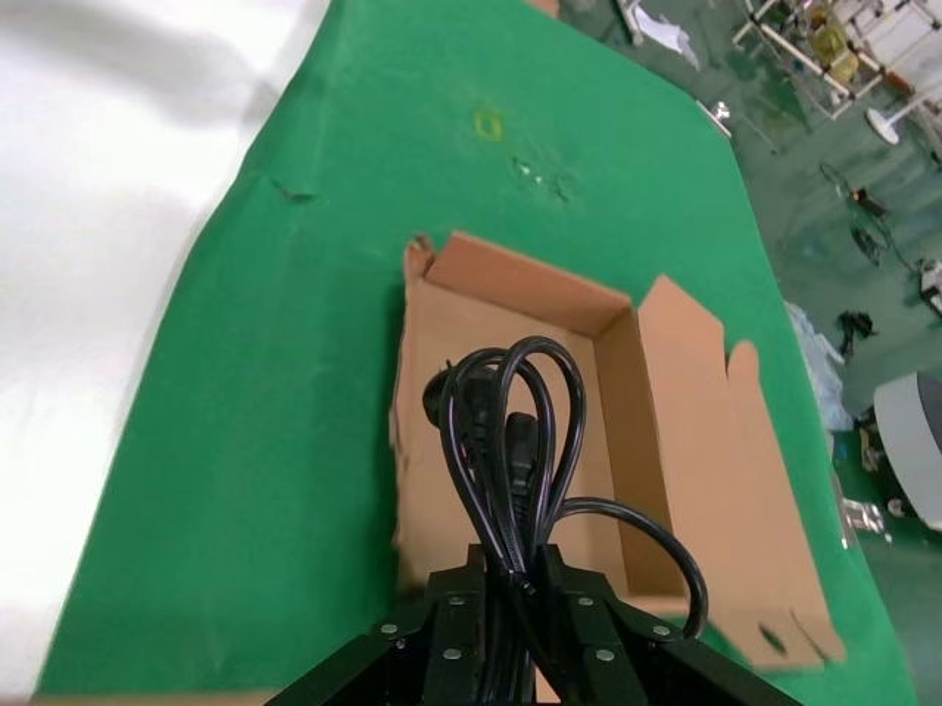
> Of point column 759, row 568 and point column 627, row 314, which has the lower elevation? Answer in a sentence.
It's point column 759, row 568.
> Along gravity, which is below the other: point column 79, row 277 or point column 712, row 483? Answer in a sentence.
Point column 79, row 277 is lower.
